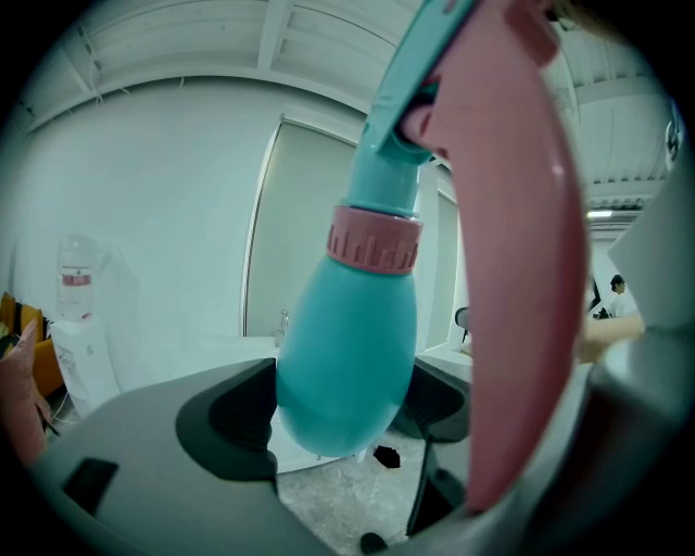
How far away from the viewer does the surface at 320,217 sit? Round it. 122 centimeters
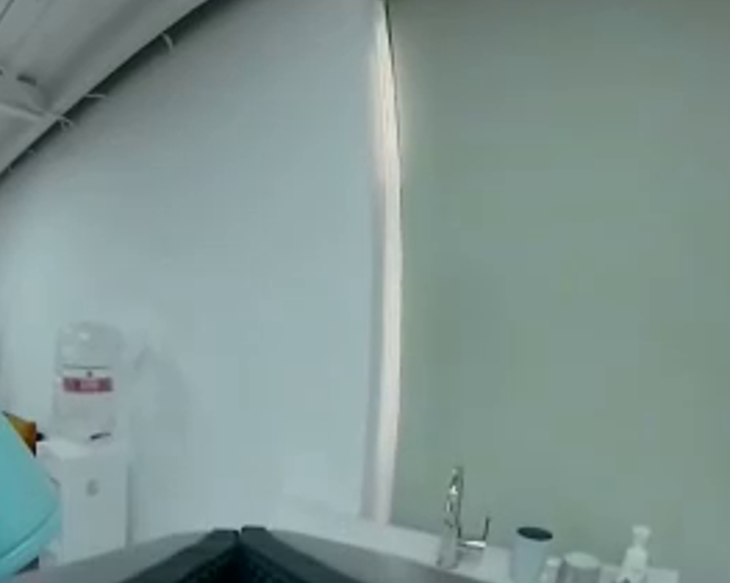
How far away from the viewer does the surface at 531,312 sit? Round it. 111 centimeters
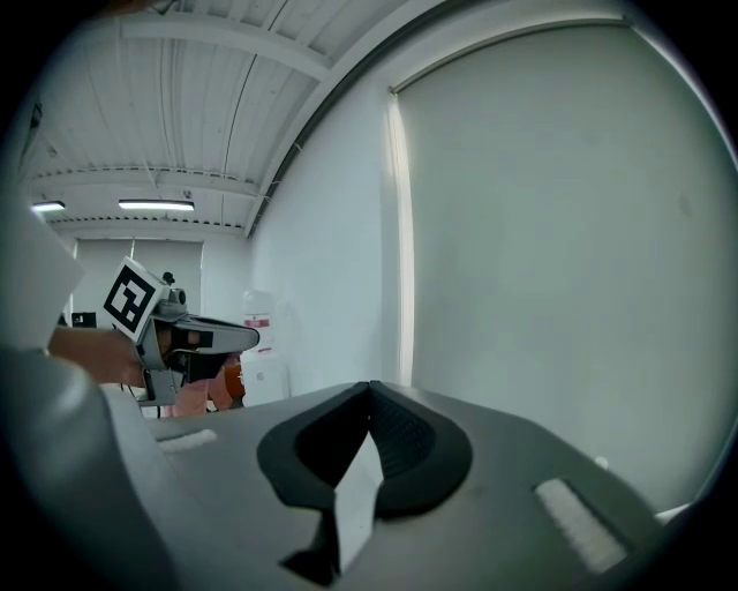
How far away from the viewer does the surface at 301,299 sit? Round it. 117 centimeters
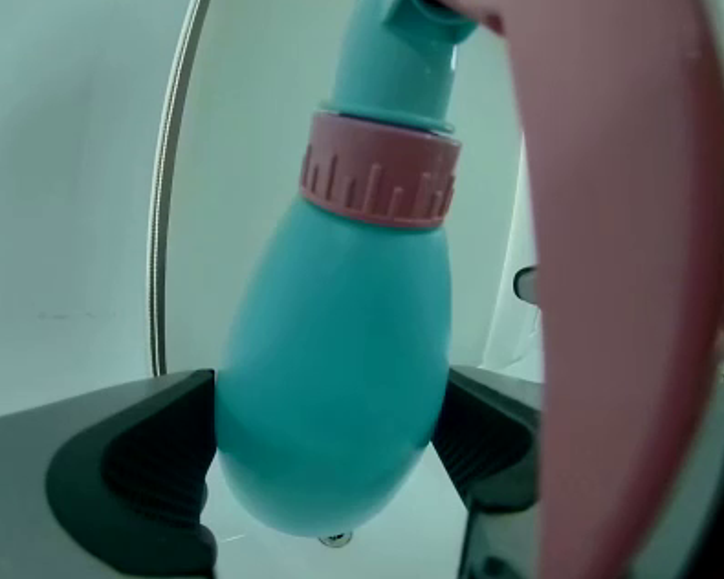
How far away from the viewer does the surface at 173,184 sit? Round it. 42 centimeters
